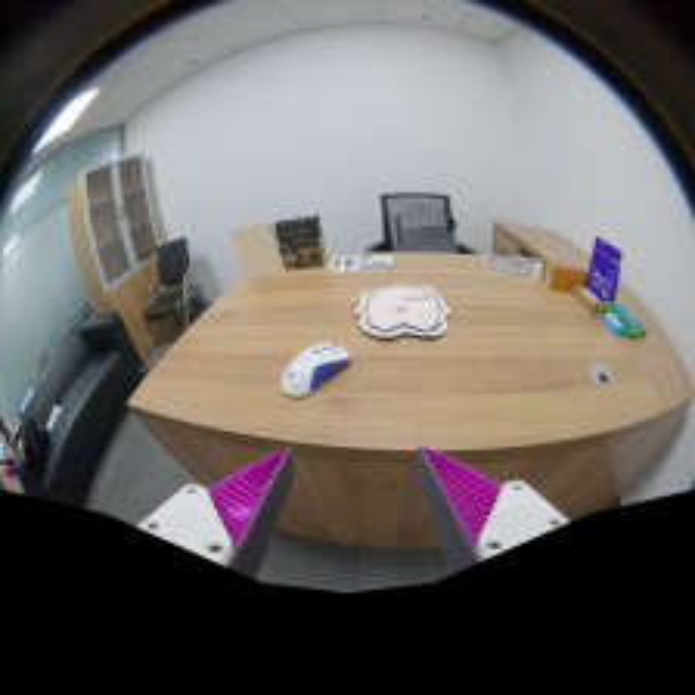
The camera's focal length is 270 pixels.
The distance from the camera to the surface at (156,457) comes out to 99 cm.
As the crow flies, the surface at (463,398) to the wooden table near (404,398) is 7 cm.
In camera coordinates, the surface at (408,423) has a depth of 26 cm.
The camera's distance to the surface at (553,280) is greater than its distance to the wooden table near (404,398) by 16 cm.
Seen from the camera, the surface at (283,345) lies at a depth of 39 cm.
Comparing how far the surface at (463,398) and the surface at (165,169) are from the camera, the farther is the surface at (165,169).
